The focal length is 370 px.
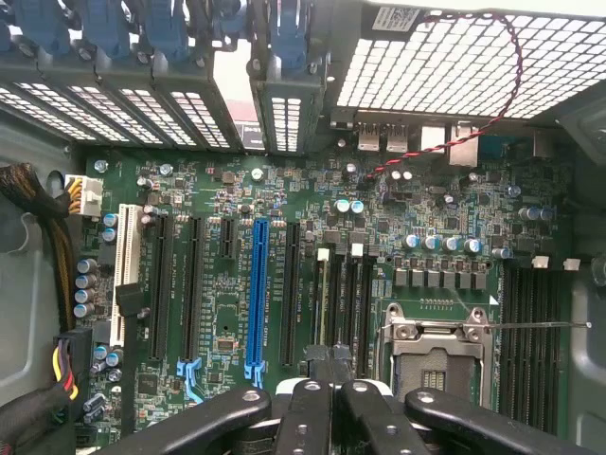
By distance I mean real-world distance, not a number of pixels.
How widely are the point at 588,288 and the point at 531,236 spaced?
0.155 feet

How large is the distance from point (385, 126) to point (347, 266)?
9.1cm

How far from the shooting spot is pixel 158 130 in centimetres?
20.0

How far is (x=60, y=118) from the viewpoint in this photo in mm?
187

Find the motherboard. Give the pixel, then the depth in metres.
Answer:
(283, 283), 0.231 metres

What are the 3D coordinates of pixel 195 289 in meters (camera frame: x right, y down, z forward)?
(-0.065, 0.035, 0.229)

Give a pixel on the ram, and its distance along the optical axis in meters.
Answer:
(324,301), 0.237 meters

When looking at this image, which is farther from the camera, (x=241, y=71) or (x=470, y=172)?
(x=470, y=172)

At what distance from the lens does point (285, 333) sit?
23.3 centimetres

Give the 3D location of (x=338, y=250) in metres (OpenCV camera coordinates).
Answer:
(0.022, 0.011, 0.222)

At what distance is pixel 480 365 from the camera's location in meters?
0.239

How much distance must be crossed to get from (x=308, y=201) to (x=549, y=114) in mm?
145

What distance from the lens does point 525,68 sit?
0.155m

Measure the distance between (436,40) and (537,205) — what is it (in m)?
0.163

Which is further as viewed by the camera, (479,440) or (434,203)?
(434,203)

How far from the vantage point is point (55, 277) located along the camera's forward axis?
0.738ft

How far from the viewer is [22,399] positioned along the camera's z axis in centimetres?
17.7

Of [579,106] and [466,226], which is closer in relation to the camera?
[579,106]

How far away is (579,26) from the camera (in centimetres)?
12.3
